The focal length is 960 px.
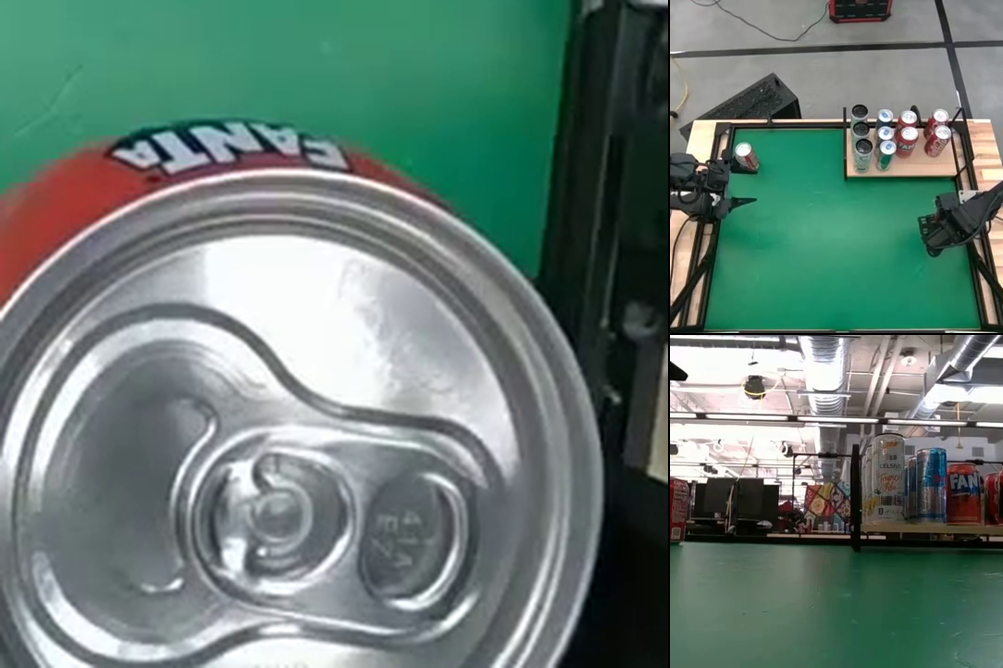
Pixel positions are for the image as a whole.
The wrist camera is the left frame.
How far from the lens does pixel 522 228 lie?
0.211 meters

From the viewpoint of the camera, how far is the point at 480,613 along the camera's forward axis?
0.084 meters

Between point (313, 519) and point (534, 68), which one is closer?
point (313, 519)

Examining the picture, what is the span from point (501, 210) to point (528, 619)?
0.135 metres

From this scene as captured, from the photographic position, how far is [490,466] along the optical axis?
0.084m

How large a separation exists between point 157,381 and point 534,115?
5.98 inches

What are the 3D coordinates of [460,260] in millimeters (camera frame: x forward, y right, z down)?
(81, 10, -6)

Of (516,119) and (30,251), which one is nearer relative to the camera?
(30,251)

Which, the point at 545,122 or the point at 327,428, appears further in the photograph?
the point at 545,122

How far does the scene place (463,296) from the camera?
3.22 inches

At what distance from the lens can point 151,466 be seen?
0.245 feet

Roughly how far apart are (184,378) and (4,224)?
0.020 metres

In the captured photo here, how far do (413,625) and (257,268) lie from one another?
32 mm

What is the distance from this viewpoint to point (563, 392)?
85 mm

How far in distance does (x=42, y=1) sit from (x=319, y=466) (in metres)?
0.129

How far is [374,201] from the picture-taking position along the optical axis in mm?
78

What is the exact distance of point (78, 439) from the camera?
7.3 centimetres

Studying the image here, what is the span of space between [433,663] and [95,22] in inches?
5.36

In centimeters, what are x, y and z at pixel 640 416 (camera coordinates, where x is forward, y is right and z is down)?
(20.9, 5.9, 1.6)

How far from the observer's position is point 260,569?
0.078 meters

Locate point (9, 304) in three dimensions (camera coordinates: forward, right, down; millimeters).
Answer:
(69, -24, -2)
